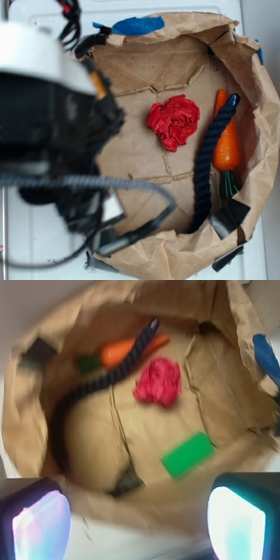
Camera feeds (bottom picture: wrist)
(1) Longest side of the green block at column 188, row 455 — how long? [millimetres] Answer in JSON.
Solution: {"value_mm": 62}
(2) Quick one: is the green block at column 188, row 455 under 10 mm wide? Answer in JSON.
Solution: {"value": false}
